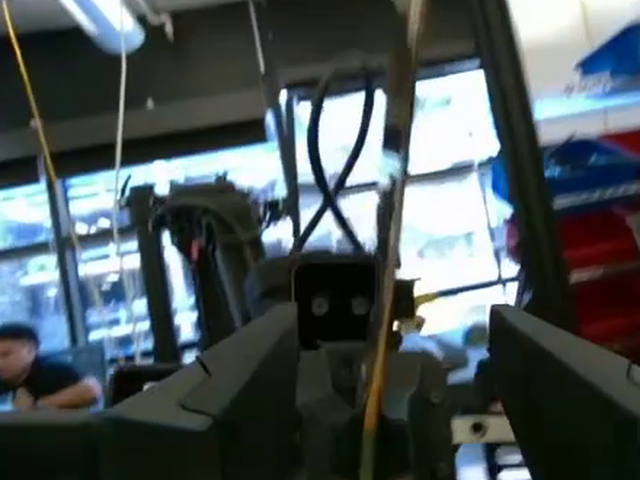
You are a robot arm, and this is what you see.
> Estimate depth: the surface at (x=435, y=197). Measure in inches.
126.6
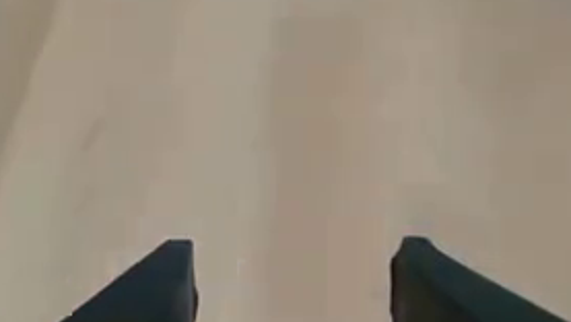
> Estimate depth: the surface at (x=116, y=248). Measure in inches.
9.1
